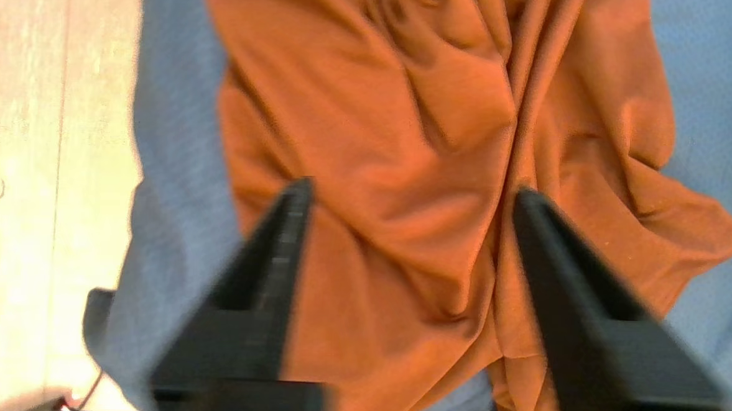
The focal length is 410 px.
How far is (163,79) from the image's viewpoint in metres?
0.281

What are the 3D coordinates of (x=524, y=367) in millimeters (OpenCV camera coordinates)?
(118, 121, 300)

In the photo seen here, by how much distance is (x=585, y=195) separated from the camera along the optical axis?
316 mm

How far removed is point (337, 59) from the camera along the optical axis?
23.8 centimetres

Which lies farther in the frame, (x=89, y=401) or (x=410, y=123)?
(x=89, y=401)

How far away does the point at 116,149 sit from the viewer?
2.756ft

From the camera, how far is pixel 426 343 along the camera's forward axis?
26.8 centimetres

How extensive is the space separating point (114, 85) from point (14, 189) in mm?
273

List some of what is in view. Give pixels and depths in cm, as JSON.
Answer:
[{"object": "wrinkled garment", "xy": [403, 132], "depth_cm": 24.7}]

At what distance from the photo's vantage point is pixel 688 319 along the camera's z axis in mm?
379

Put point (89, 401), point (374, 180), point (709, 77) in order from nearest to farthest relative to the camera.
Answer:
point (374, 180) → point (709, 77) → point (89, 401)

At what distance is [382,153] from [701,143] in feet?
1.050

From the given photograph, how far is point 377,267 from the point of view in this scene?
0.270m

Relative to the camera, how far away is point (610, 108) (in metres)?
0.286

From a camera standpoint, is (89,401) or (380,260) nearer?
(380,260)

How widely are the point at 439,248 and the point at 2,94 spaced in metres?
0.946

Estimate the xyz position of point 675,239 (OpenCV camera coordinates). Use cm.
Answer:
(25.5, 2.8, 32.5)

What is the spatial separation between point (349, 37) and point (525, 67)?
113 millimetres
